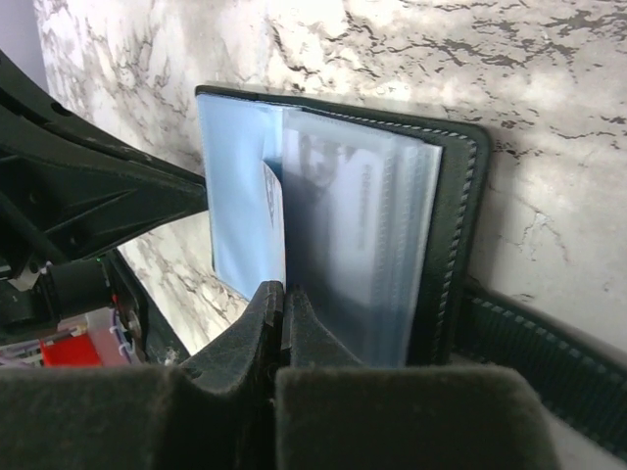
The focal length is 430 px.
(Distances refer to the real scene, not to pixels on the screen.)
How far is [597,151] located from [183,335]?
31.0cm

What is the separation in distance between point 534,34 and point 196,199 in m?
0.165

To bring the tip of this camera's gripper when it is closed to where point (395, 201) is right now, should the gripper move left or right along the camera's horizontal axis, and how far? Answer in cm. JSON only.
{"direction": "right", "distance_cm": 3.3}

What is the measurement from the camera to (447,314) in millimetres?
119

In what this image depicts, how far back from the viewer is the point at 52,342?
28.49 inches

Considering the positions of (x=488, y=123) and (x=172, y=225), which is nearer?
(x=488, y=123)

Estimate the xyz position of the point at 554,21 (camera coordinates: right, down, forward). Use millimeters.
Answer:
(50, -44, 88)

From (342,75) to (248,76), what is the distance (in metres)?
0.059

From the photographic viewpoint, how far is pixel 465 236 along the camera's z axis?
110mm

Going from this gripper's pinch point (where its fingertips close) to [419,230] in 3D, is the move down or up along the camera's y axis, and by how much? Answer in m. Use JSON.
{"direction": "up", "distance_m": 0.021}

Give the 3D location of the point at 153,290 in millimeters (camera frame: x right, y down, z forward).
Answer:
(-145, 50, 379)

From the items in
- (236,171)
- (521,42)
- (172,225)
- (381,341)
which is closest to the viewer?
(521,42)

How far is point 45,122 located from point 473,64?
18.3cm

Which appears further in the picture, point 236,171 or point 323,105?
point 236,171

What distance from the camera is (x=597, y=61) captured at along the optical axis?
0.084 meters

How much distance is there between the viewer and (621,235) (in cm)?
8.8

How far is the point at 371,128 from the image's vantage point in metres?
0.123

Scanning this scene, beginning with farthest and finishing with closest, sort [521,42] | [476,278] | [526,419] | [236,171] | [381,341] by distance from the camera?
[236,171]
[381,341]
[476,278]
[521,42]
[526,419]

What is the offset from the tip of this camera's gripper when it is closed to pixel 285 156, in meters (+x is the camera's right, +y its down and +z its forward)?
(-0.001, -0.049, 0.009)

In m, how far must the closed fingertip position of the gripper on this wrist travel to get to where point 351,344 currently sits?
0.030

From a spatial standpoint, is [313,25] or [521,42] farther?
[313,25]

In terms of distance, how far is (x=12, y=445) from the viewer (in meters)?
0.029

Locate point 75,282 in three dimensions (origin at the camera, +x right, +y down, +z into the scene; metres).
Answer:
(-0.248, 0.050, 0.434)

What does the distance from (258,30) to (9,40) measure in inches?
22.20

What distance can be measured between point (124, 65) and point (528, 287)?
0.984 ft

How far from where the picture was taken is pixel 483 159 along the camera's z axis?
0.102m

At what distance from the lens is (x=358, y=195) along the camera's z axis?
0.435 feet
